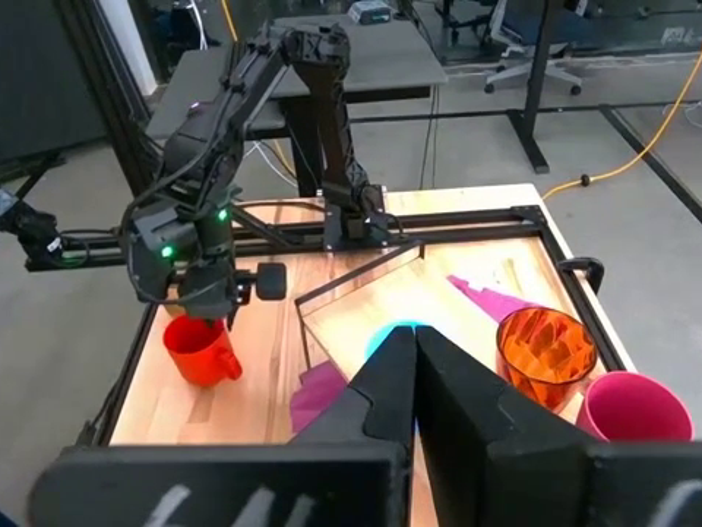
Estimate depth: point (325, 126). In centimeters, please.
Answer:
76.0
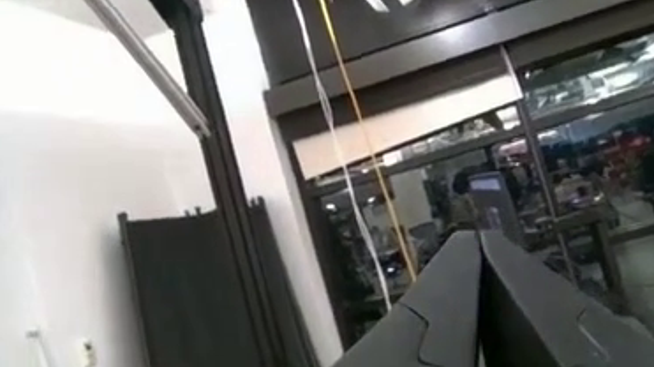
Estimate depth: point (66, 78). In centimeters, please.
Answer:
362.1
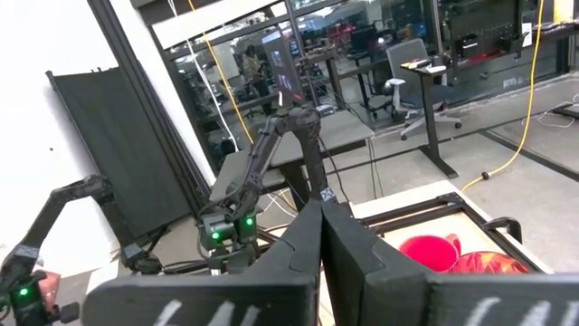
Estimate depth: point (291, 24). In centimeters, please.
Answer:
366.8
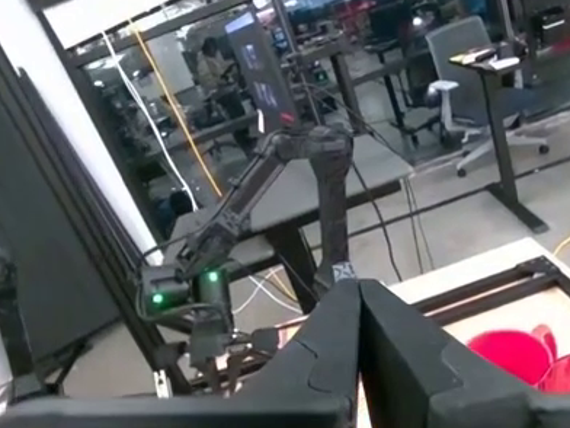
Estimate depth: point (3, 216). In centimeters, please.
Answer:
299.8
